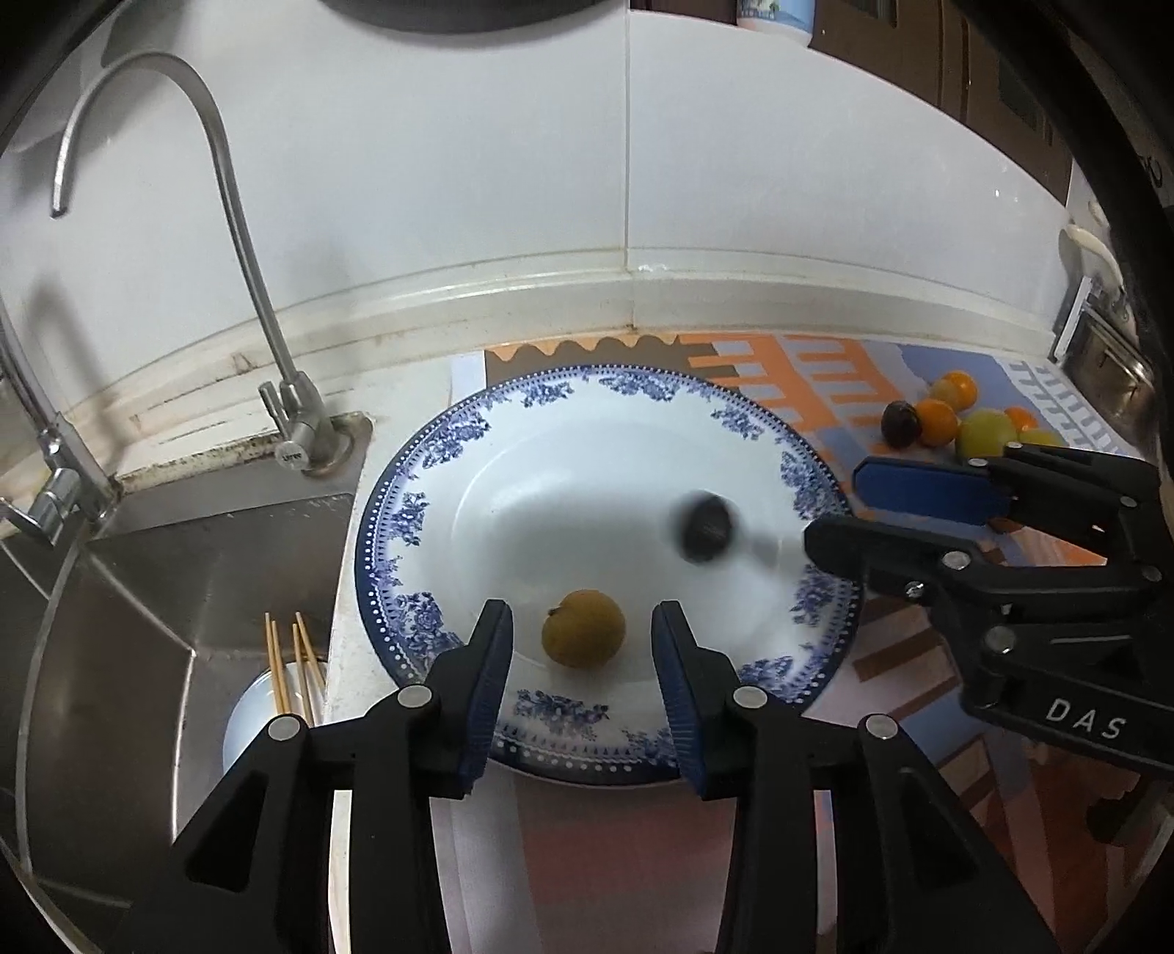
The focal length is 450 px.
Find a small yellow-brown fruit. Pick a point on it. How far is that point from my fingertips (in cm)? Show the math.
Where the fingertips would meet: at (580, 616), depth ≈ 13.1 cm
Small yellow-brown fruit: at (584, 628), depth ≈ 13.7 cm
Ahead = object depth - fingertip depth = 13.7 - 13.1 = 0.6 cm
Right of the fingertips ≈ 0.1 cm
Down from the fingertips ≈ 0.6 cm
Total distance = √(ahead² + right² + down²) = √(0.6² + 0.1² + 0.6²) = 0.9 cm
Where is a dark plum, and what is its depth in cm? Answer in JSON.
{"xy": [705, 528], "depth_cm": 19.1}
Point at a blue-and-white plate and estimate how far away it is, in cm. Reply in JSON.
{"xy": [734, 419], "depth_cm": 23.1}
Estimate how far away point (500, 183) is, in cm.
23.8
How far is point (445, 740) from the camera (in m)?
0.071
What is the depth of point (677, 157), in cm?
23.7
